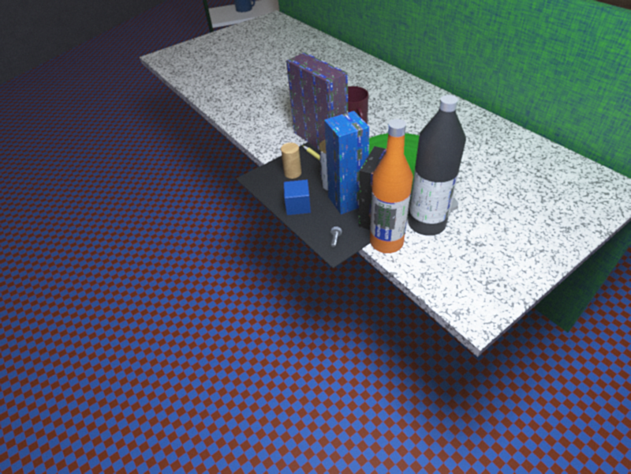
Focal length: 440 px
Prompt: In this picture, how far from the camera is the cylinder at pixel [291, 159]? In cm, please. Round it. Spell it out.
Response: One hundred ten centimetres

Prompt: What's the depth to the bottle at pixel [436, 170]? In cm, please. Round it. Spell it out.
Response: Eighty-five centimetres

Prompt: am i right that the spot at [65, 183] is further from camera than the box at pixel [315, 95]
Response: Yes

